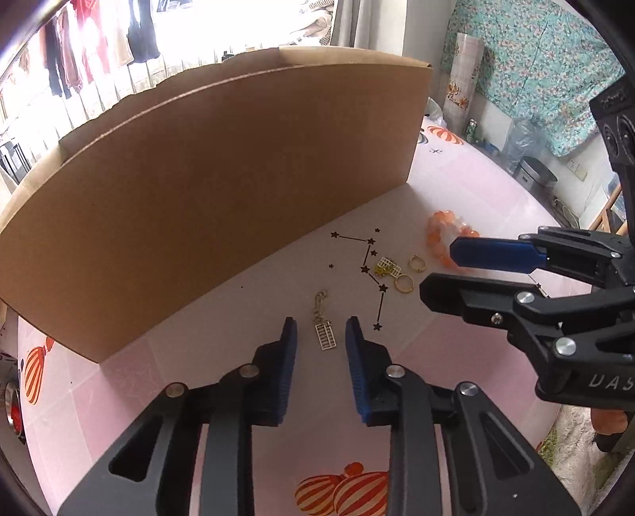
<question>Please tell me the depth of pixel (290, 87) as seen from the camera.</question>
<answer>79 mm</answer>
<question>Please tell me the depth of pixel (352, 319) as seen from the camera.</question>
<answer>115 mm</answer>
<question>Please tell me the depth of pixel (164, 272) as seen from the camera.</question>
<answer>106 mm</answer>
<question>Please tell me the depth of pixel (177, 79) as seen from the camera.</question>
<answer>174 mm</answer>
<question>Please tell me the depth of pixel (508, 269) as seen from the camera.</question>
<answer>104 mm</answer>
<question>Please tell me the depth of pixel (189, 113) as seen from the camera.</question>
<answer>63 mm</answer>
